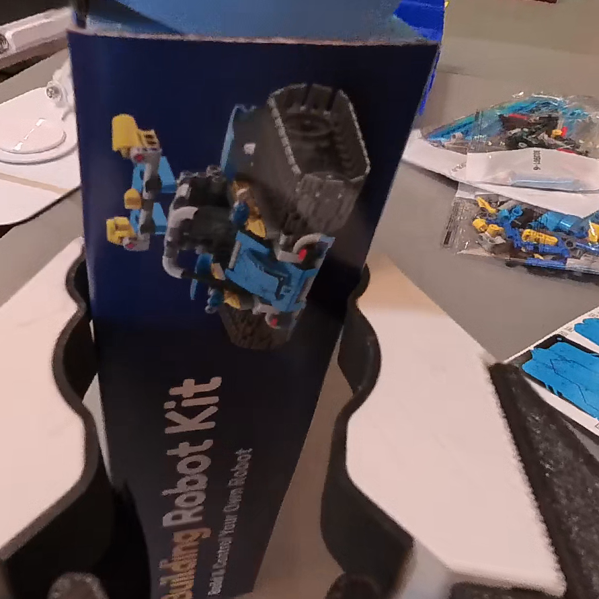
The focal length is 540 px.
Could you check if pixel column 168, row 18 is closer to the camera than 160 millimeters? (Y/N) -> Y.
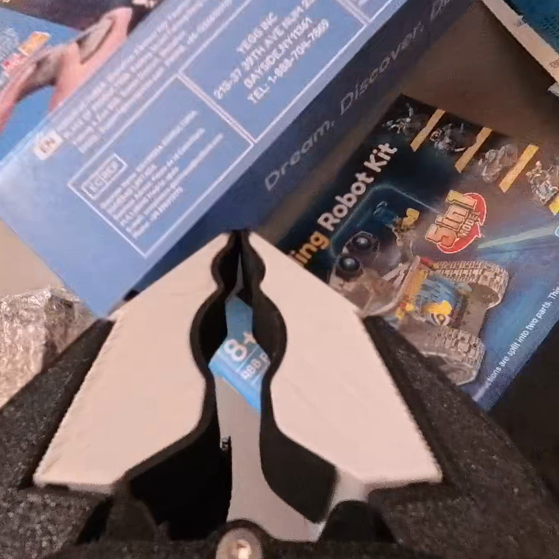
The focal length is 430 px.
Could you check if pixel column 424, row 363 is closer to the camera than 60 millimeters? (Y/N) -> N.
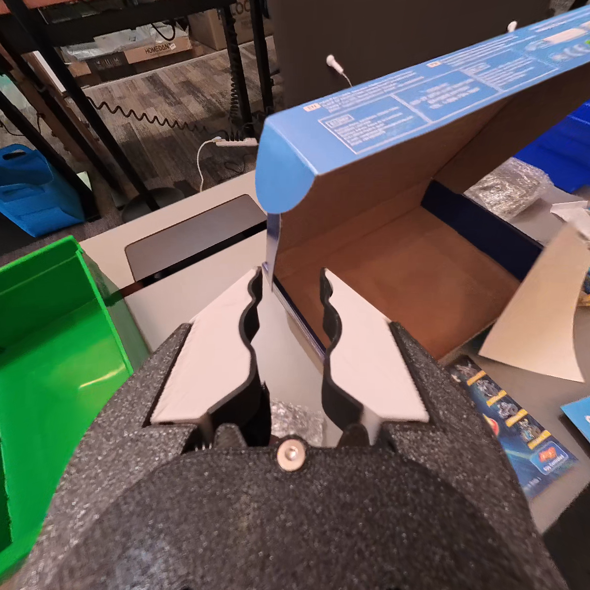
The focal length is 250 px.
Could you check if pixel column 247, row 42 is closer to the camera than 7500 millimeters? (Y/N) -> Y.
